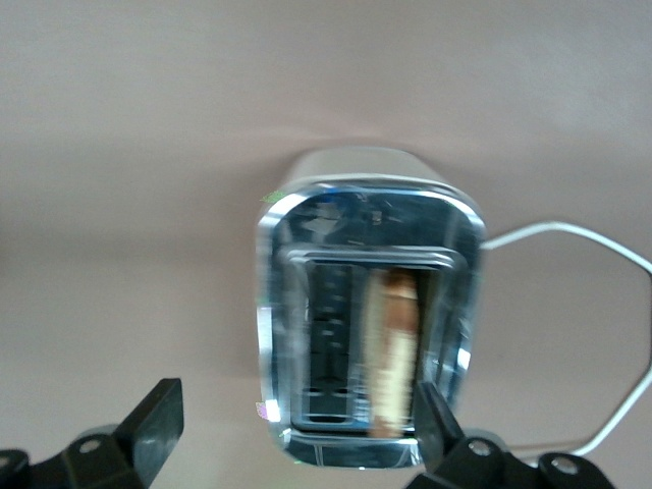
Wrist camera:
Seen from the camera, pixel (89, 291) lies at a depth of 18.7 inches.
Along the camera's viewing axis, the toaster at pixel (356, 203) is 9.7 inches out.
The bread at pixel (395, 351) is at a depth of 11.4 inches.
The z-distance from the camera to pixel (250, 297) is 18.7 inches.
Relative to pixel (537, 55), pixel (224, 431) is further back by 7.1 inches.
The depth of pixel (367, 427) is 12.3 inches.
